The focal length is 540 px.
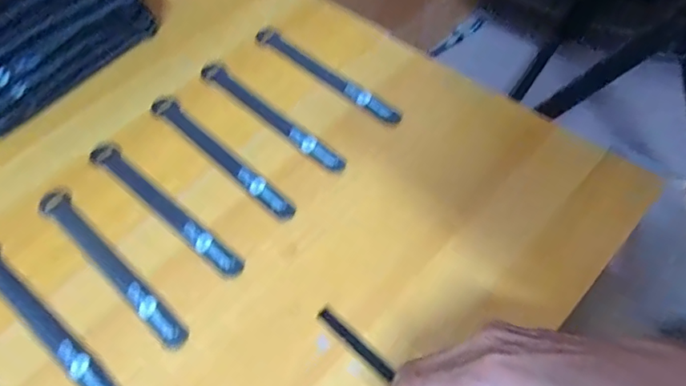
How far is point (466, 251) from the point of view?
1.351 ft

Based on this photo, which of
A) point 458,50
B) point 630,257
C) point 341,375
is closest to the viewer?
point 341,375

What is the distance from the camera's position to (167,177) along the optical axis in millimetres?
473

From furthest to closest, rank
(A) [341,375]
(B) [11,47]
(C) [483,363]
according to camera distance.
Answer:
(B) [11,47] → (A) [341,375] → (C) [483,363]

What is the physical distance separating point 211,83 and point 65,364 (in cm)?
28.9

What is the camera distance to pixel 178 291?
16.17 inches

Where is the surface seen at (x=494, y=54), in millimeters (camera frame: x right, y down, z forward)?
(358, -328, 1265)

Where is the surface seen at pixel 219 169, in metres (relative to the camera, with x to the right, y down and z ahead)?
(-0.109, -0.021, 0.475)

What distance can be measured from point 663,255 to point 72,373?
2.427 feet

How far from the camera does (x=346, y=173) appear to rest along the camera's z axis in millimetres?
464

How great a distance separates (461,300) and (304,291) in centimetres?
11.6

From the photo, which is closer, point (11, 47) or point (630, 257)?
point (11, 47)

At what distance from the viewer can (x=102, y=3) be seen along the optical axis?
52.8cm

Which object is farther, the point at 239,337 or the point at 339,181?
the point at 339,181

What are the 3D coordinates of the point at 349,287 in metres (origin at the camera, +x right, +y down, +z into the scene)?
(0.005, 0.070, 0.399)

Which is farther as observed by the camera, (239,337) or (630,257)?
(630,257)

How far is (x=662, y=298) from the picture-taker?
2.552ft

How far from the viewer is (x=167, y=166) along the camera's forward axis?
0.48 meters

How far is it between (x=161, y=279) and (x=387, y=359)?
184 mm

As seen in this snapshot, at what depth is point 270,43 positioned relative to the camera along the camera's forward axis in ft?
1.86

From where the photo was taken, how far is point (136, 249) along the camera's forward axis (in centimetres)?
43.4

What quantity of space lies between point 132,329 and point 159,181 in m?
0.14

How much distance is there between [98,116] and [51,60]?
0.07m
